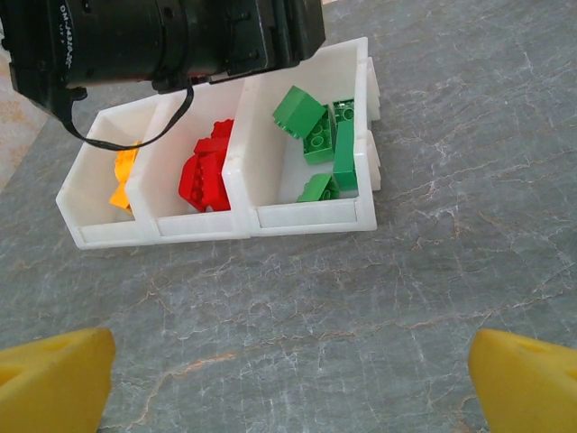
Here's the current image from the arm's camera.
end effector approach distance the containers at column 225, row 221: 23.5 centimetres.
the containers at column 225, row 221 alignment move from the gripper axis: 6.5 centimetres to the left, 8.4 centimetres down.
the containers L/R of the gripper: Left.
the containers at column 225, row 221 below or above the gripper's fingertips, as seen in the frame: Above.
